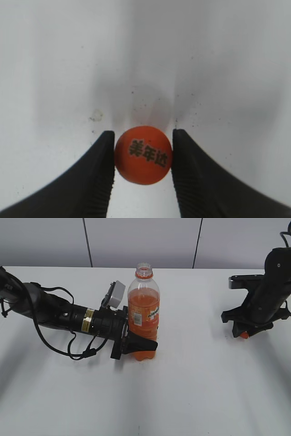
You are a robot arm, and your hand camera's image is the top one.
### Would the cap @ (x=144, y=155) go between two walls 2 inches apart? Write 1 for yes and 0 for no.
1

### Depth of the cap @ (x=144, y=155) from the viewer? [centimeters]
That's 10.4 centimeters.

